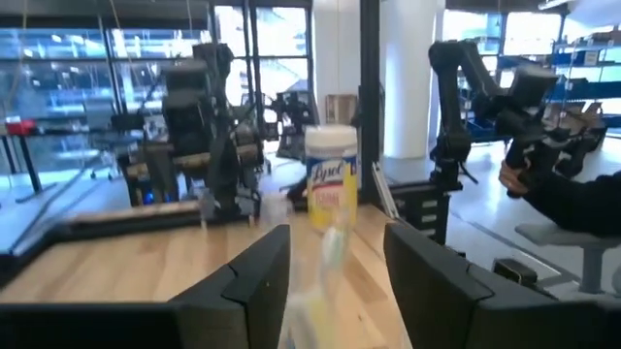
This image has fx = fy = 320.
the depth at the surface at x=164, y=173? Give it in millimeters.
Around 386 millimeters.
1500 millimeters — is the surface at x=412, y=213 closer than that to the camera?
Yes.
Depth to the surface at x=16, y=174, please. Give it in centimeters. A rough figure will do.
Around 410 centimeters.
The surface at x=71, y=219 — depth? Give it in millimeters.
Around 747 millimeters.
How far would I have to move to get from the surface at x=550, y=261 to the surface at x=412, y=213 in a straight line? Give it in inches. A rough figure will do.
Around 74 inches.
